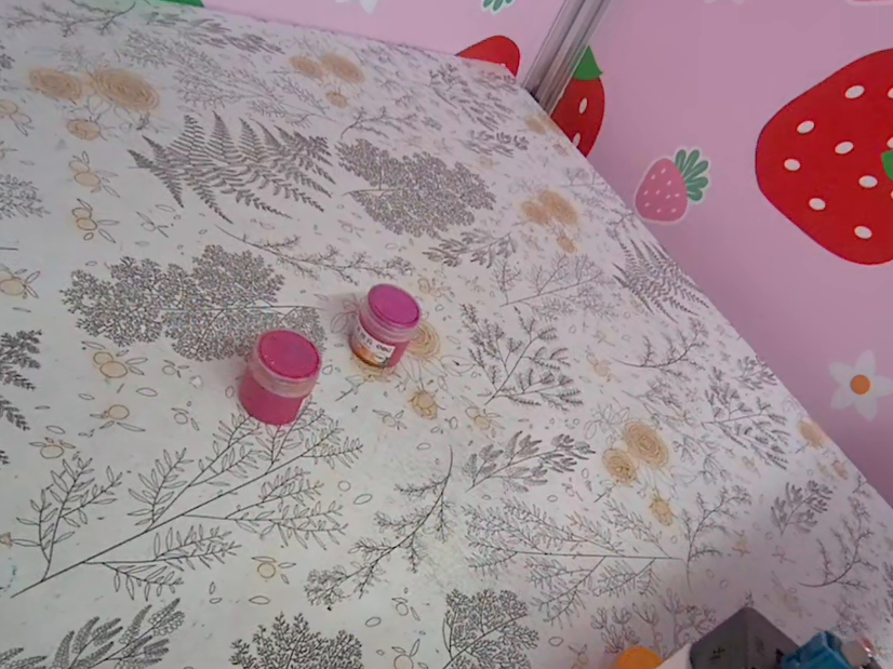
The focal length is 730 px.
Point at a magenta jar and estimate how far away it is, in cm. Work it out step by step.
Location: (283, 364)
Endpoints: (258, 419), (300, 334)
Size in the image = √((300 - 258)² + (419 - 334)²) = 95 px
True size ≈ 4.4 cm
Depth = focal length × true size / size in the image = 730 × 4.4 / 95 = 33.8 cm
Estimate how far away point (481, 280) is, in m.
0.531
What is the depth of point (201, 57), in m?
0.530
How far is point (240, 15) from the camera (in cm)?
59.1
